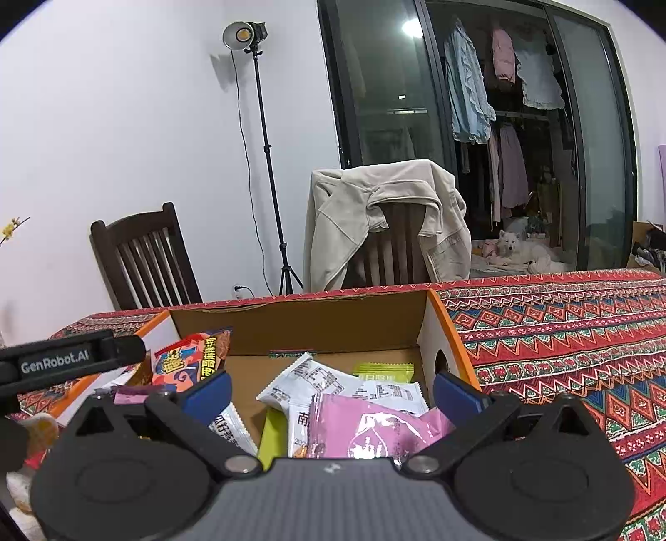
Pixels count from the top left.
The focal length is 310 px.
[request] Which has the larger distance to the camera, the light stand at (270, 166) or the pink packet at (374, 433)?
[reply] the light stand
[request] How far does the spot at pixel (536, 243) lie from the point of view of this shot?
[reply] 2.81 metres
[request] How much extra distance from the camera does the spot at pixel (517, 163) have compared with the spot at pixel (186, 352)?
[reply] 2.25 metres
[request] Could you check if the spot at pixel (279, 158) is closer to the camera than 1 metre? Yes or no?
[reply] no
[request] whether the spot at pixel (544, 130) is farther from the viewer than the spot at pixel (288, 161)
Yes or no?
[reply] yes
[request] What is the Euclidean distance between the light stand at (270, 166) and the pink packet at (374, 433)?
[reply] 1.63 metres
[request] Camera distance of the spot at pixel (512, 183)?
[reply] 2.60 metres
